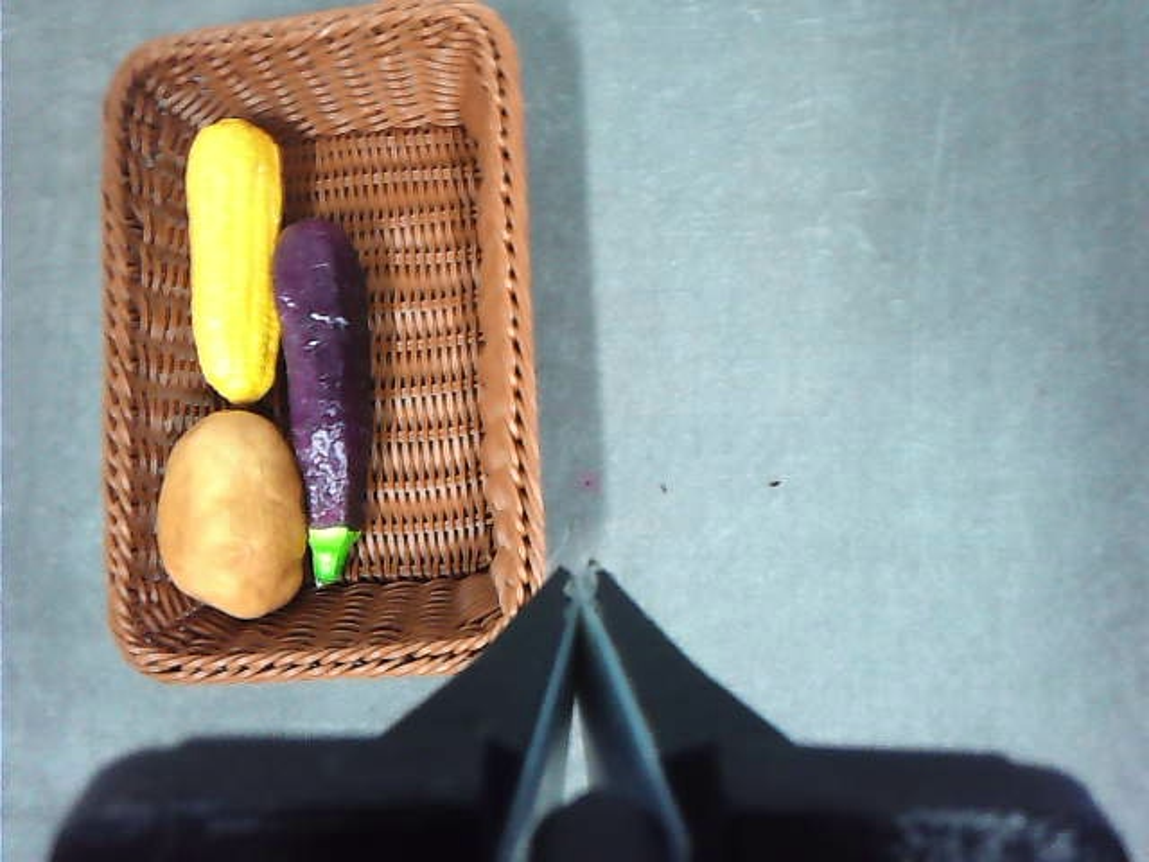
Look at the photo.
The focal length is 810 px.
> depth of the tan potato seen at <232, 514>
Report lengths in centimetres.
Approximately 34 cm.
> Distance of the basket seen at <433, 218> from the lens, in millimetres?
Approximately 410 mm.
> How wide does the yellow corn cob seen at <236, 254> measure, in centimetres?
Approximately 4 cm.
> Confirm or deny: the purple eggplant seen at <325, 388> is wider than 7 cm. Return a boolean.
False
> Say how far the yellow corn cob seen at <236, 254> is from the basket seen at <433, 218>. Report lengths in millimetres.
Approximately 95 mm.
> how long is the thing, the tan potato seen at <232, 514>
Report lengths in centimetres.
Approximately 9 cm.
